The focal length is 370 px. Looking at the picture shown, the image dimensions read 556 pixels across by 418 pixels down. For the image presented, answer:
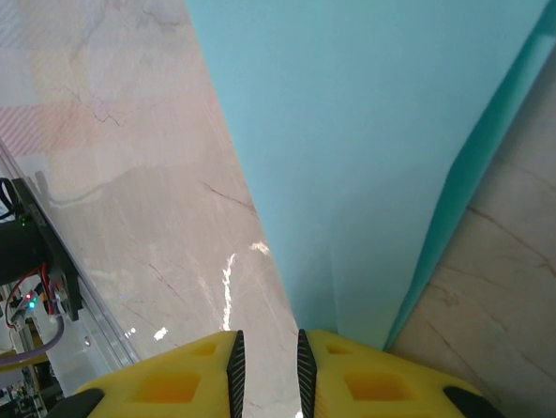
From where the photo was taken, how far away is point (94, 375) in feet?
1.331

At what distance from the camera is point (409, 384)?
65 millimetres

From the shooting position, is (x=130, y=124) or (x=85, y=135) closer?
(x=130, y=124)

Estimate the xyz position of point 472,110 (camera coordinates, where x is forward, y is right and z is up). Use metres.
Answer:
(0.055, 0.029, 0.015)

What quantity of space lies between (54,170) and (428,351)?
0.965 feet

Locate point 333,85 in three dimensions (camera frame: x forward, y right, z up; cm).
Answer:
(7.2, 1.1, 2.4)

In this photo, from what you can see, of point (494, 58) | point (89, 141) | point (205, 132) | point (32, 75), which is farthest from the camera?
point (32, 75)

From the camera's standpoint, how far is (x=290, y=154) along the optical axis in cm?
8.4

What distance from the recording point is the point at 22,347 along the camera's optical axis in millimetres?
1136

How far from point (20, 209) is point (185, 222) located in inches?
14.49

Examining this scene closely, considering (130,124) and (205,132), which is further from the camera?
(130,124)

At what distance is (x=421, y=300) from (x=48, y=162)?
1.013 feet

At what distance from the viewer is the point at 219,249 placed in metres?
0.122

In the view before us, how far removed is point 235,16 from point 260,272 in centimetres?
6.8

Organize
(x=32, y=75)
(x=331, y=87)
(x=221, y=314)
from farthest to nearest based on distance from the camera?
(x=32, y=75) > (x=221, y=314) > (x=331, y=87)

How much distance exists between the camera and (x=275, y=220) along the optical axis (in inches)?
3.69

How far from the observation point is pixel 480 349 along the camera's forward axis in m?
0.065

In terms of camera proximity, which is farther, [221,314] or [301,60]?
[221,314]

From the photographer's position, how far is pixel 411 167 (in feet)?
0.210

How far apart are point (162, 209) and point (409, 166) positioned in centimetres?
10.9

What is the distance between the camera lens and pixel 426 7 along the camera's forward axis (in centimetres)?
5.6

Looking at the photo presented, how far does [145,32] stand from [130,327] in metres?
0.183

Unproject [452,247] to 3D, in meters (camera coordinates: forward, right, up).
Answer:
(0.064, 0.030, -0.007)
